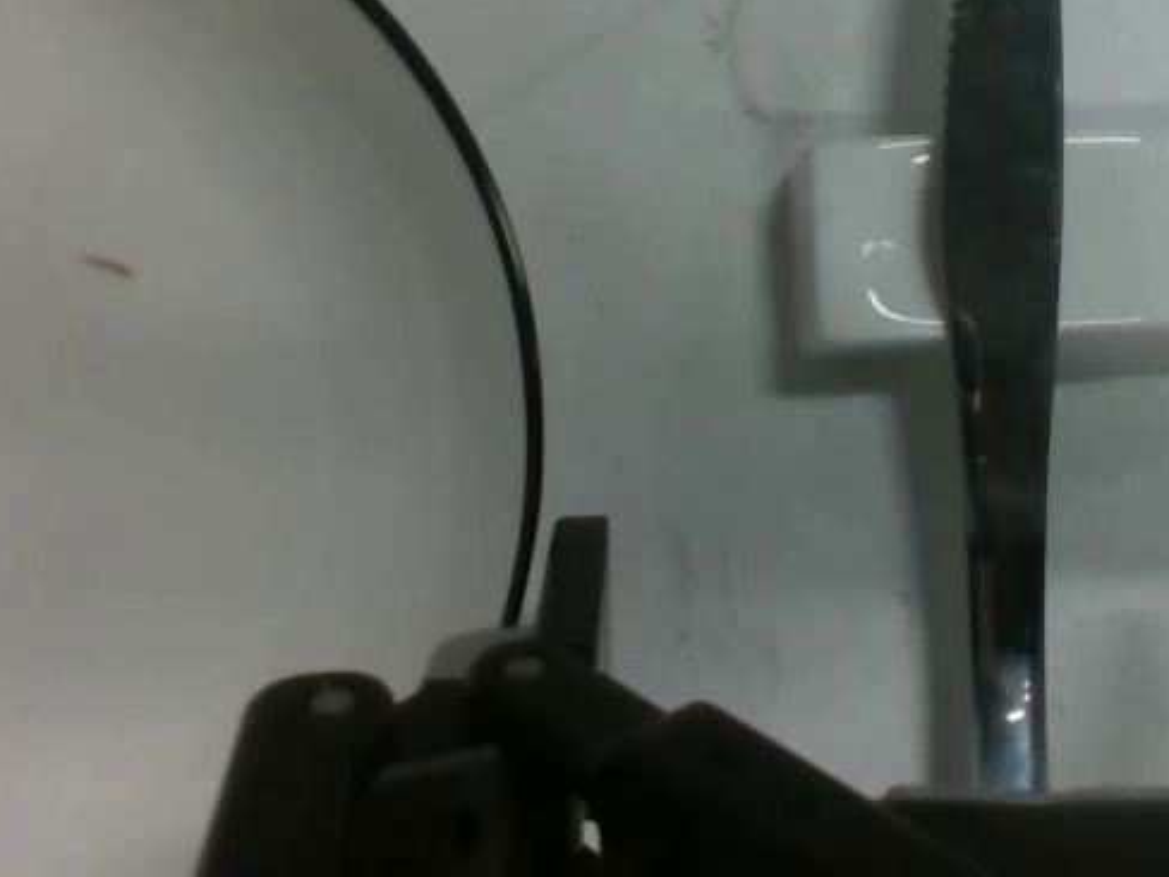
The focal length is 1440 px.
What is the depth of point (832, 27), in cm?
24.2
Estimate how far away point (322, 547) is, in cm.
22.6
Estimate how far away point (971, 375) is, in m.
0.218
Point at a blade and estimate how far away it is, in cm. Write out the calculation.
Position in the image: (1002, 152)
Edge pixels: (942, 256), (1057, 259)
Apparent size = sqrt((1057 - 942)^2 + (259 - 256)^2) = 115 px
Physical size: about 1.7 cm
Distance from the camera = focal length * physical size / apparent size = 1440 * 1.7 / 115 = 21.3 cm
